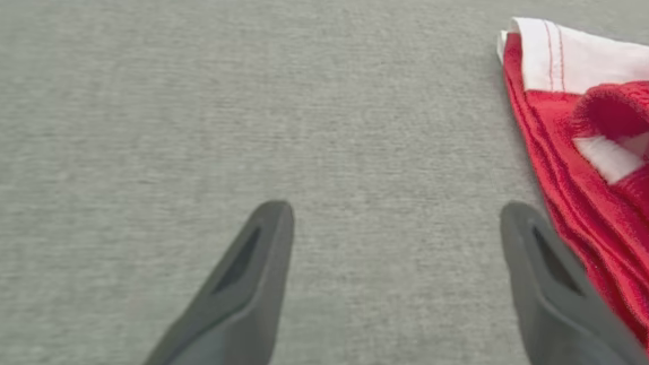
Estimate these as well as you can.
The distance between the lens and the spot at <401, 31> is ten inches.
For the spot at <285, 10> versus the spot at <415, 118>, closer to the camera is the spot at <415, 118>.
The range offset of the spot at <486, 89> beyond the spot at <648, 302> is three inches.
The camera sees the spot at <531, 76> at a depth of eight inches.
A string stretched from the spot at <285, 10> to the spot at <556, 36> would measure five inches.
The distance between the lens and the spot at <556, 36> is eight inches.
